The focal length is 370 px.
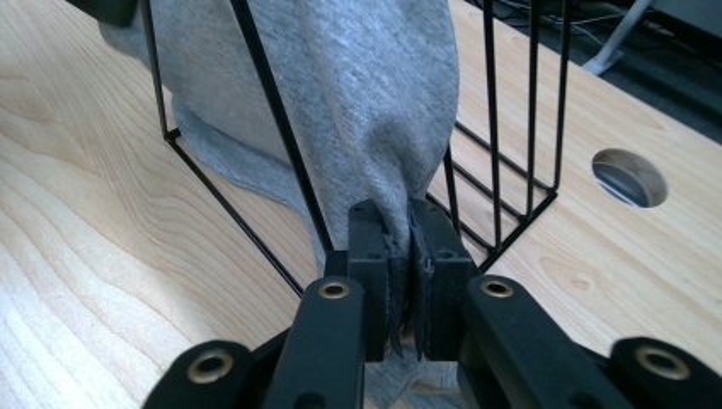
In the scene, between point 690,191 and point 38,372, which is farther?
point 690,191

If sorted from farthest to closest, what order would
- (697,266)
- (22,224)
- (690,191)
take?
(690,191) > (697,266) > (22,224)

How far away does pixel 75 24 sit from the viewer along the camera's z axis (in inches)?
11.31

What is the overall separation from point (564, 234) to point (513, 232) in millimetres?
34

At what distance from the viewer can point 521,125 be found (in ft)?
0.882

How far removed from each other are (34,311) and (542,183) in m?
0.282

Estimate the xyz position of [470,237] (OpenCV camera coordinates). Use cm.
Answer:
(6.4, 1.9, 21.3)

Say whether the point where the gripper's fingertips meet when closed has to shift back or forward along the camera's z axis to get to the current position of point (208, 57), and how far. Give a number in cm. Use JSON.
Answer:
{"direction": "forward", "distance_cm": 4.8}

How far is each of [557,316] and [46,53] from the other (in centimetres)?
37.7

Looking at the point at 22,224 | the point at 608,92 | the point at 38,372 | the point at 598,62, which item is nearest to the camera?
the point at 38,372

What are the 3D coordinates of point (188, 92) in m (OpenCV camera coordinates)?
(-0.087, -0.057, 0.187)

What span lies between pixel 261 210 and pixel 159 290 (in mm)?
65

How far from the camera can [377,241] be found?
0.084 m

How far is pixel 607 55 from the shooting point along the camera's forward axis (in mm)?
1342

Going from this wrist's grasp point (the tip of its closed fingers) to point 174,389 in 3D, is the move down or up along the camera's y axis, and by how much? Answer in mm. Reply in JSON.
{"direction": "down", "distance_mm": 19}

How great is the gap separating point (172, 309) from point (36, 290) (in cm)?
6.6

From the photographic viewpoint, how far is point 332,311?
0.063 m

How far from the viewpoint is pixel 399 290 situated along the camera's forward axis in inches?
3.53

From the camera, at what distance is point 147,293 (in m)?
0.180

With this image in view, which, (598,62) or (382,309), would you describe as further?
(598,62)

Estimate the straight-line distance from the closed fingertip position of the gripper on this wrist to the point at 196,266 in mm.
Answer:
123

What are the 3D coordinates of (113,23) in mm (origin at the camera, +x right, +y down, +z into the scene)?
(-115, -84, 170)

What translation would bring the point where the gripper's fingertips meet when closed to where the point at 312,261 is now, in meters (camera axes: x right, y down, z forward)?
(-0.034, 0.024, 0.085)

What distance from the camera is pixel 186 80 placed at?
0.179 metres

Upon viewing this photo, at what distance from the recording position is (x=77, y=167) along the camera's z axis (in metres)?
0.216

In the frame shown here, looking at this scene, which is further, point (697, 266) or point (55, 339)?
point (697, 266)

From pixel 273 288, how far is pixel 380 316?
0.122m
